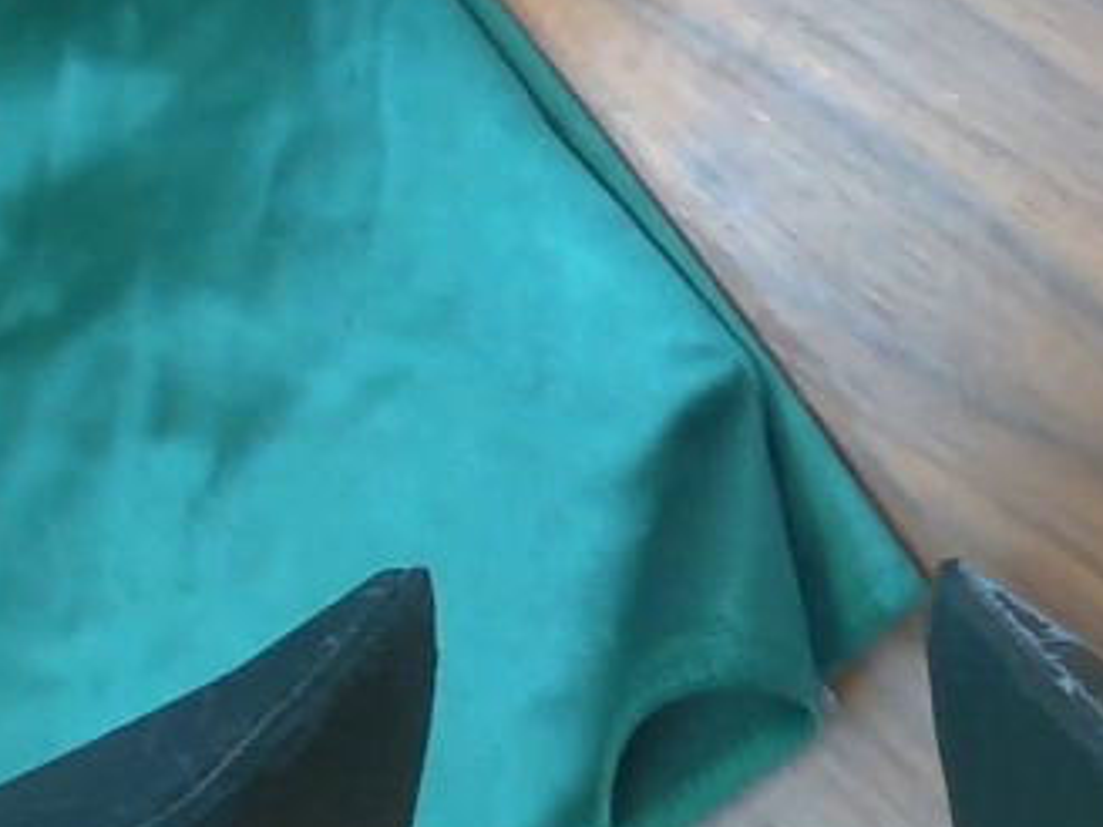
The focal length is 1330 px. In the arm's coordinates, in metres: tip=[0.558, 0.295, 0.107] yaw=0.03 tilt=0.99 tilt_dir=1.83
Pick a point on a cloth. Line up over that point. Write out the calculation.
Cloth: at (216, 280)
Where the gripper would land: (838, 577)
Error right in the picture ≈ -0.131 m
Error up in the picture ≈ 0.060 m
Picture right, in the arm's axes = (cos(yaw), sin(yaw)) = (cos(0.03), sin(0.03)) = (1.000, 0.030)
Picture up, in the arm's axes = (-sin(yaw), cos(yaw)) = (-0.030, 1.000)
Move = error right × picture right + error up × picture up = -0.131 × (1.000, 0.030) + 0.060 × (-0.030, 1.000) = (-0.133, 0.056) m
Goal = tip + move = (0.558, 0.295) + (-0.133, 0.056) = (0.425, 0.351) m
Length of the move = √((-0.133)² + 0.056²) = 0.144 m
Already lined up (within 0.02 m)? 0.144 ≥ 0.02, so no
